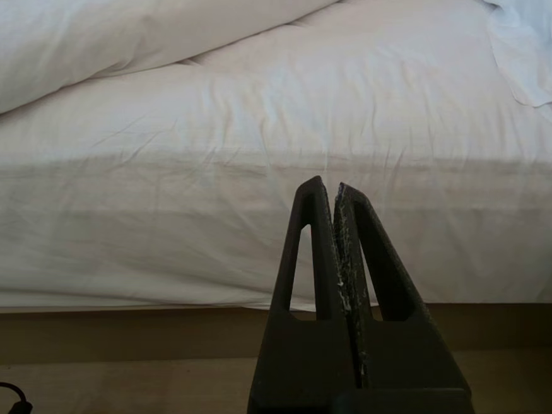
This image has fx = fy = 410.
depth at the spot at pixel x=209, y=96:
46.0 centimetres.
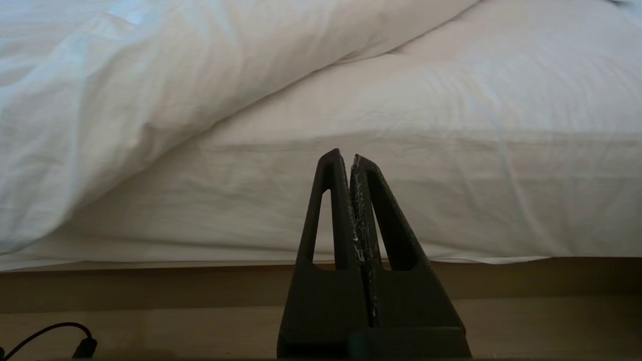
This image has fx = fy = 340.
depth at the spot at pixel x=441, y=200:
45.1 centimetres.
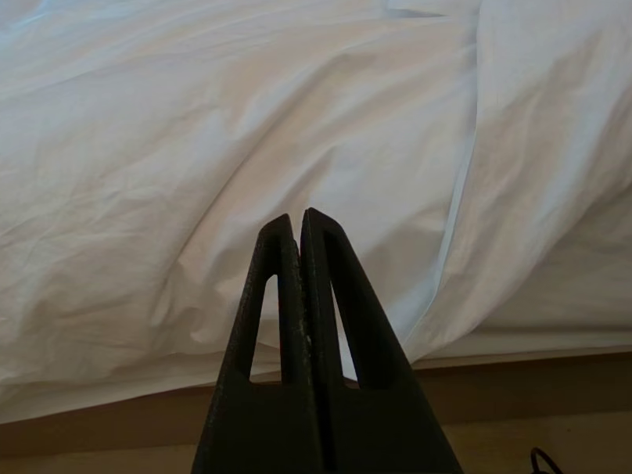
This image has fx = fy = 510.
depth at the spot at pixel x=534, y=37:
40.3 centimetres.
